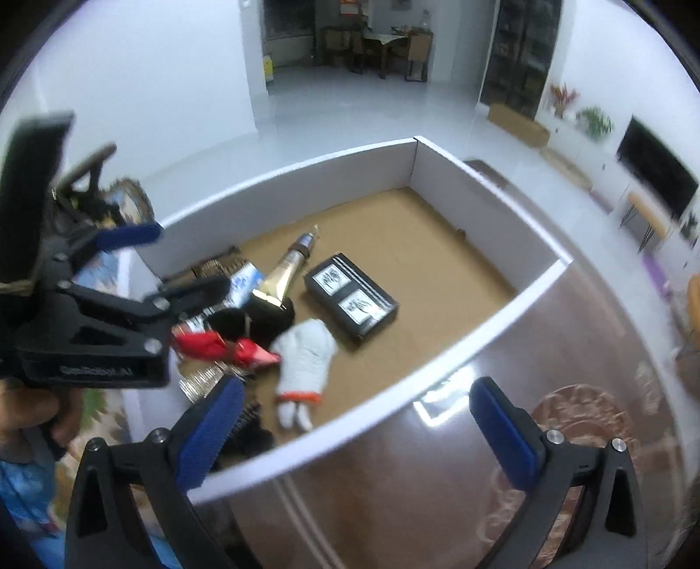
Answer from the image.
Along the viewing direction, how far away is pixel column 397, row 119? Reply in plain English.
The range from the camera to pixel column 397, row 119 is 1.98 meters.
Depth of pixel column 474, row 120 from the viewer? Reply in plain English.
Judging by eye, pixel column 474, row 120 is 2.11 meters from the camera.
I need to know which of pixel column 540, row 106 and pixel column 283, row 386 is farther from the camera. Reply in plain English.
Given pixel column 540, row 106 and pixel column 283, row 386, the farther one from the lens is pixel column 540, row 106.
